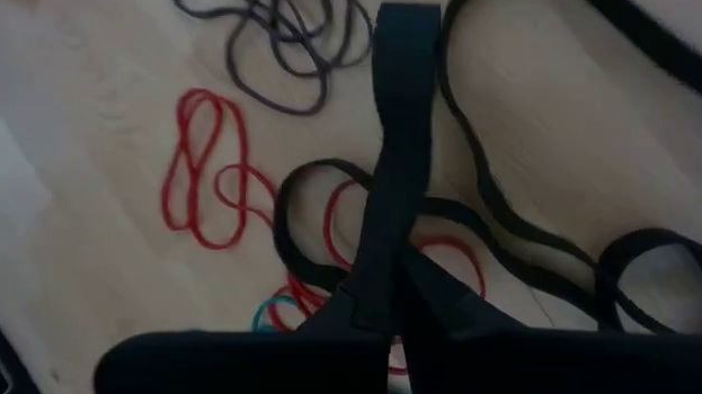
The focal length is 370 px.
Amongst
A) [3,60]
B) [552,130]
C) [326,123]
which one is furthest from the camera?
[3,60]

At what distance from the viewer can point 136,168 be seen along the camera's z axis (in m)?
0.19

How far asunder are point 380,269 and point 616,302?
0.309 ft

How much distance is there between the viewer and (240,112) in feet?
0.55

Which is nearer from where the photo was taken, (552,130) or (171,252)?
(552,130)

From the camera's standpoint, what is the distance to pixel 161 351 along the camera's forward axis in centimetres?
3.4

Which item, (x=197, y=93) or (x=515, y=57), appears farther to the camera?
(x=197, y=93)

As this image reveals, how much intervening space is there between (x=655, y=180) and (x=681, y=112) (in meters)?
0.02

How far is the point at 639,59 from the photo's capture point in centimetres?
11.7

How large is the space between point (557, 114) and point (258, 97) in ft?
0.39

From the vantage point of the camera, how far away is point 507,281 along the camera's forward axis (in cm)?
13.9

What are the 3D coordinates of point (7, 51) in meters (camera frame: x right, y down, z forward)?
(-0.198, -0.084, 0.210)

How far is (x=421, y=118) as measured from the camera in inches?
4.93

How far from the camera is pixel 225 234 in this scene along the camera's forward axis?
0.588ft

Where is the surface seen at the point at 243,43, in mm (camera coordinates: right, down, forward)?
(-47, -68, 161)

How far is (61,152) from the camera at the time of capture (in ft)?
0.68

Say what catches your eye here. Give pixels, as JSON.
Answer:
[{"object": "wide black rubber band", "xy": [400, 127]}]

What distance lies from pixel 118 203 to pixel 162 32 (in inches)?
3.70
